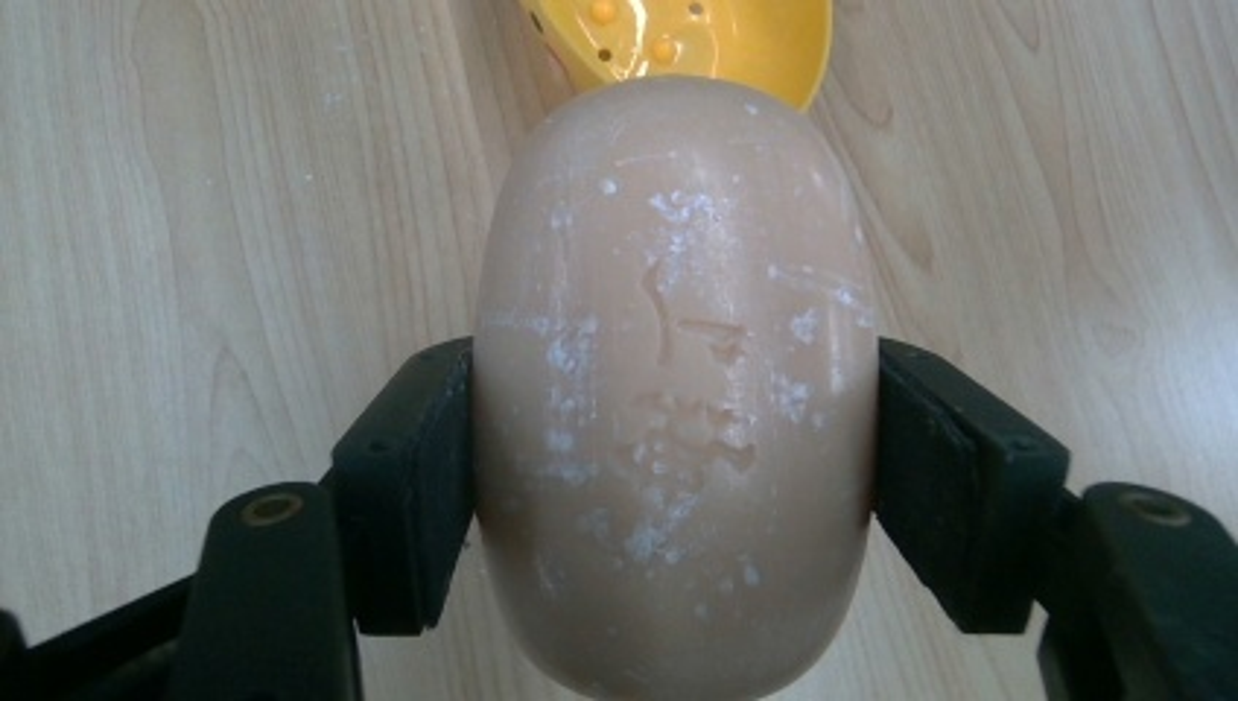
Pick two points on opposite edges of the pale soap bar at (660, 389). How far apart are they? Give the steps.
Actual span ≈ 4.9 cm
Edges: (474, 389), (874, 389)
Span in pixels = 874 − 474 = 400 px
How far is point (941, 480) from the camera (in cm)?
7.1
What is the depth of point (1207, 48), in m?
0.23
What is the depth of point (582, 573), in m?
0.07
